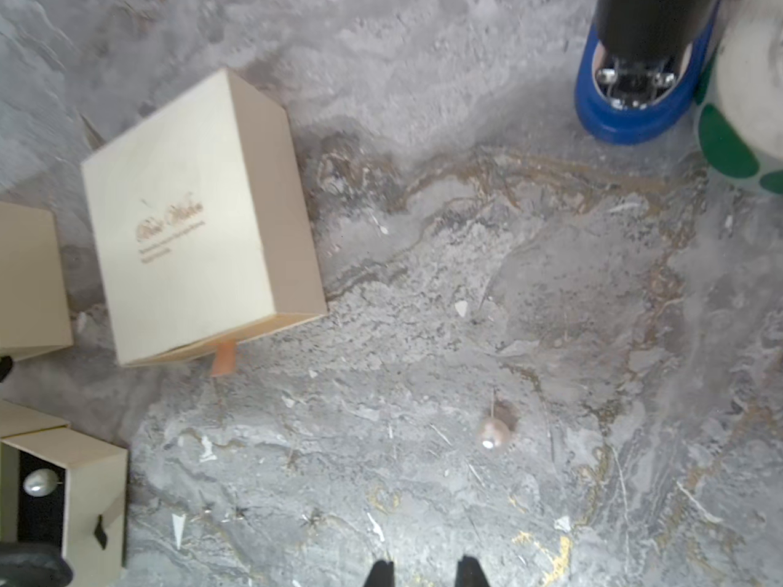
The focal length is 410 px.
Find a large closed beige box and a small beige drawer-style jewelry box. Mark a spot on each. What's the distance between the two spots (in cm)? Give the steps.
Large closed beige box: at (201, 219), depth ≈ 17.1 cm
Small beige drawer-style jewelry box: at (93, 490), depth ≈ 22.5 cm
Gap in the image plane ≈ 15.1 cm
Depth gap = 22.5 - 17.1 = 5.4 cm
Total distance = sqrt(gap in the image plane^2 + depth gap^2) = sqrt(15.1^2 + 5.4^2) = 16.0 cm
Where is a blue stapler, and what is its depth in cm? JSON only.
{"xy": [628, 106], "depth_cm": 13.7}
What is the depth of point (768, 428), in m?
0.135
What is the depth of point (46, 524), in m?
0.242
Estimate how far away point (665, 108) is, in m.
0.134
